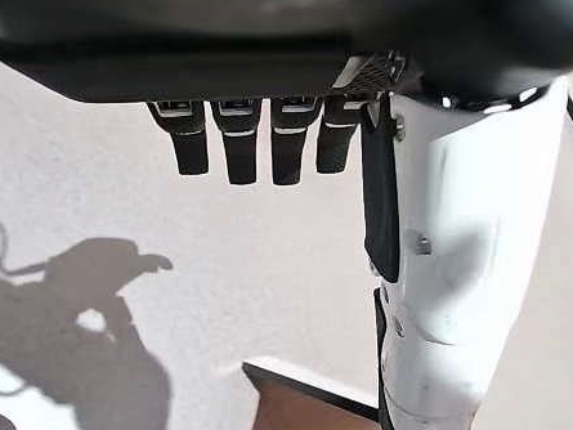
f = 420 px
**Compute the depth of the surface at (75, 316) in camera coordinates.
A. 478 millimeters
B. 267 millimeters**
A

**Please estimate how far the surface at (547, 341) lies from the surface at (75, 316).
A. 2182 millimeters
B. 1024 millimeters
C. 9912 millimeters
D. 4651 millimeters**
B

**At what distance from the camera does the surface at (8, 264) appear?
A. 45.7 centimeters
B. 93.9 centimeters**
A

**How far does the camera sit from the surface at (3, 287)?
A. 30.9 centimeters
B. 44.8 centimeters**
B

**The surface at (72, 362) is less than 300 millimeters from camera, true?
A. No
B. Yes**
A

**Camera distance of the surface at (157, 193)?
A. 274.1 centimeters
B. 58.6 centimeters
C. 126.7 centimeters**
B

